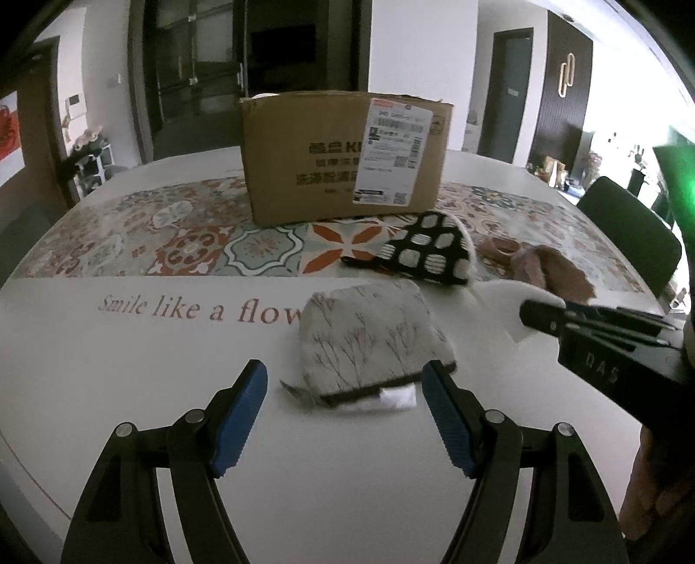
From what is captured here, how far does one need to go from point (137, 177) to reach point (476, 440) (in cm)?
88.6

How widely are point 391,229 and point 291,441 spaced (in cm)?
25.1

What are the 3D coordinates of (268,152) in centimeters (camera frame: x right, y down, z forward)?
(-7.7, -14.5, 23.5)

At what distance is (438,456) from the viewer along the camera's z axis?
5.24 inches

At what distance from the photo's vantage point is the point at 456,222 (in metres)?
0.222

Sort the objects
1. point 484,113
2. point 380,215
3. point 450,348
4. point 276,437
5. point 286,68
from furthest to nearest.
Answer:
1. point 484,113
2. point 286,68
3. point 380,215
4. point 450,348
5. point 276,437

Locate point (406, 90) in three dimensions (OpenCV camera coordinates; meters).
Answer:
(0.347, -1.138, 1.131)

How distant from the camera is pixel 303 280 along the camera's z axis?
24.0 centimetres

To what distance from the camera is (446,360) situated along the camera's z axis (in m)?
0.166

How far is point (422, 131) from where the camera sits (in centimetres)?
25.0

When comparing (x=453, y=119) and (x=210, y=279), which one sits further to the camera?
(x=453, y=119)

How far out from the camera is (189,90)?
1.141 meters

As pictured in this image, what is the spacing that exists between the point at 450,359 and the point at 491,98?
13.003ft

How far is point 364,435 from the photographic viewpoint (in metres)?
0.145

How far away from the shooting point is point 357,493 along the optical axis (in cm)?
11.9

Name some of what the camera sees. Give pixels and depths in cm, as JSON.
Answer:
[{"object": "cardboard box", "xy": [343, 152], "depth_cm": 25.3}, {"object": "black-and-white patterned slipper", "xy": [428, 249], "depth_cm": 22.3}, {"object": "patterned table runner", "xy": [174, 234], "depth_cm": 30.2}]

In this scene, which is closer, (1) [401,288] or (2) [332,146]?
(1) [401,288]

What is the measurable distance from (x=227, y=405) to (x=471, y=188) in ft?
1.707
